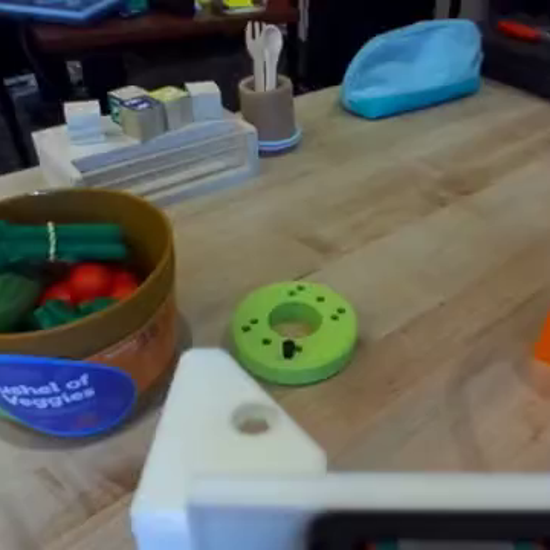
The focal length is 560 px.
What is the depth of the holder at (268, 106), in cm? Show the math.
Physical span ~ 5.5 cm
Edge pixels: (243, 117), (293, 108)
Span in the image = sqrt((293 - 243)**2 + (117 - 108)**2) = 51 px
Depth = focal length * physical span / span in the image = 560 * 5.5 / 51 = 60.4 cm
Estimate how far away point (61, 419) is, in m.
0.304
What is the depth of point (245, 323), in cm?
38.2
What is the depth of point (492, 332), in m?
0.412
